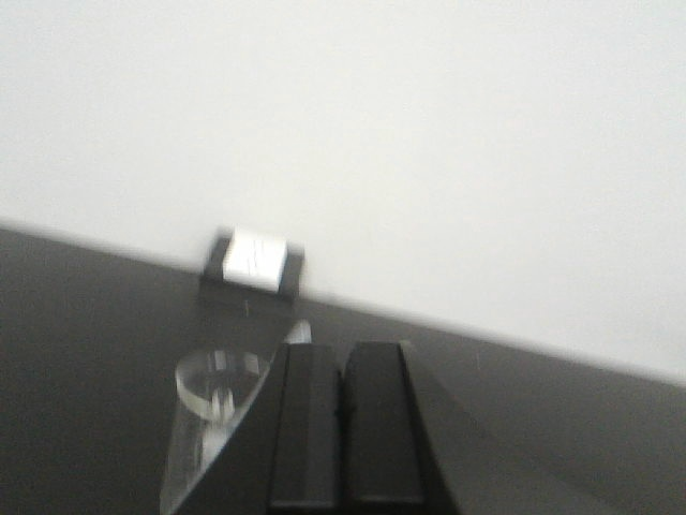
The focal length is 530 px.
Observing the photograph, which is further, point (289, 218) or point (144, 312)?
point (289, 218)

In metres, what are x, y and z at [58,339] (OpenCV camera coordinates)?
(-0.295, 0.103, 0.554)

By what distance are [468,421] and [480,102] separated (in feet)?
2.670

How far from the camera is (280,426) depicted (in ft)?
0.283

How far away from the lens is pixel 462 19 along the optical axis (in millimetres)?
809

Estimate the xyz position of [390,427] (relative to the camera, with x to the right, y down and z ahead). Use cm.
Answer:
(0.8, 3.1, 8.9)

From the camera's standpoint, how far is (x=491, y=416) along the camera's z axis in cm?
61.6

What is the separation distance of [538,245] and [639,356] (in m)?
0.272

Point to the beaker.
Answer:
(214, 399)

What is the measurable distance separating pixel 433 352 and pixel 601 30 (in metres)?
0.555

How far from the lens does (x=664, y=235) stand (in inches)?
34.73

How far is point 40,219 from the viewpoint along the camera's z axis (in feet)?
2.806

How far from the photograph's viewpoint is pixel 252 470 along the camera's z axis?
7.6 centimetres

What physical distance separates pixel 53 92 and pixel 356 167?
1.572ft

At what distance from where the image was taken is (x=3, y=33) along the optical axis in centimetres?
79.5

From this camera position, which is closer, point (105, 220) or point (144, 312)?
point (144, 312)

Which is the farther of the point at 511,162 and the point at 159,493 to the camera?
the point at 511,162

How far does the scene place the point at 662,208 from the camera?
0.873 m
